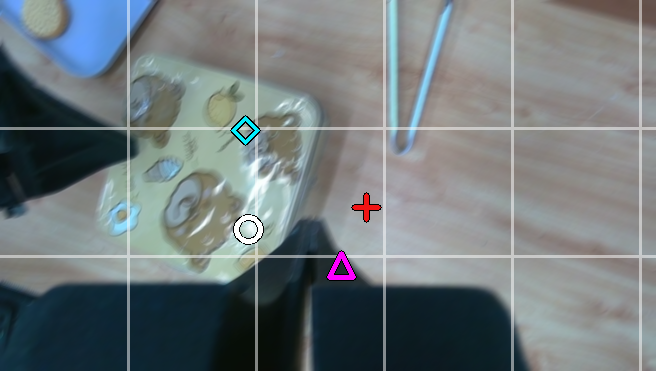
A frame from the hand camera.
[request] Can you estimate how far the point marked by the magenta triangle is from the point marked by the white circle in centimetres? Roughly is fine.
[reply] It comes to 22 centimeters.
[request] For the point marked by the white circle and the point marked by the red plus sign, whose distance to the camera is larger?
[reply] The point marked by the red plus sign is further.
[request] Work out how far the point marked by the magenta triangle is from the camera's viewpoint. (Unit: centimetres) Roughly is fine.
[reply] 9 centimeters.
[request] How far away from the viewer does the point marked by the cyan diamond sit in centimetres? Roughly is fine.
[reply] I'd estimate 29 centimeters.
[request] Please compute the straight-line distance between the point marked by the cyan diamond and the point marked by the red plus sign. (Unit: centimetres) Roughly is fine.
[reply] Best guess: 15 centimeters.
